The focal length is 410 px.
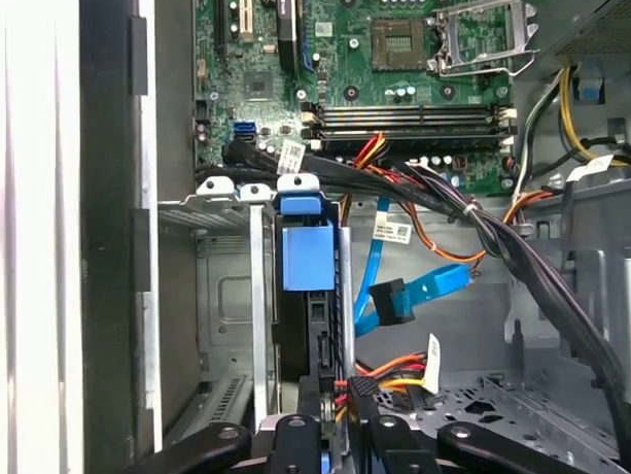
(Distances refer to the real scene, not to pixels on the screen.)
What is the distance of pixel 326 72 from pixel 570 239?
0.206m

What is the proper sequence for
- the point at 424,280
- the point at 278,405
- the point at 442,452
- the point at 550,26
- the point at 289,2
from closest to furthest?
the point at 442,452
the point at 278,405
the point at 424,280
the point at 289,2
the point at 550,26

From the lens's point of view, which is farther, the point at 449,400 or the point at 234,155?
the point at 449,400

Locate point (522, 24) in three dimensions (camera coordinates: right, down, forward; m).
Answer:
(0.151, -0.155, 0.298)

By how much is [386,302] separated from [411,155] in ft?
0.454

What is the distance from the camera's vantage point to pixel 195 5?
0.314 m

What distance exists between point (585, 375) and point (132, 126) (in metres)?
0.285

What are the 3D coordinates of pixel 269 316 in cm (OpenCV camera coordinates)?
(-2.0, 3.4, 17.3)

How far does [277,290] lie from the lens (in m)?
0.173

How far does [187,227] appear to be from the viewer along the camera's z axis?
0.288 m

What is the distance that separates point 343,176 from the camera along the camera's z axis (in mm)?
241

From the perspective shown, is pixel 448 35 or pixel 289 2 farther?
pixel 448 35

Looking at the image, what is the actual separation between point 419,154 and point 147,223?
216mm

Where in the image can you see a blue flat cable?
[419,291]

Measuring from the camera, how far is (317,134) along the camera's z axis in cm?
30.0

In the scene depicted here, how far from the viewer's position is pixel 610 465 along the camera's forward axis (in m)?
0.187

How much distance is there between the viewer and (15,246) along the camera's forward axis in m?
0.319

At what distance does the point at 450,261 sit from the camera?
1.075 ft
